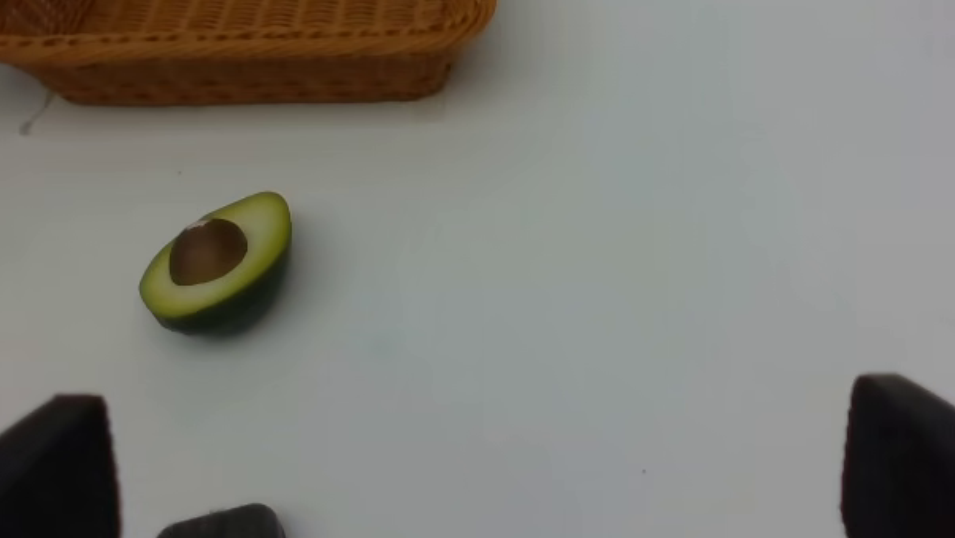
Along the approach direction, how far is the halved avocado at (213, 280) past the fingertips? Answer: About 11.3 inches.
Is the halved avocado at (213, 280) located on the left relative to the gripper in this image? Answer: Yes.
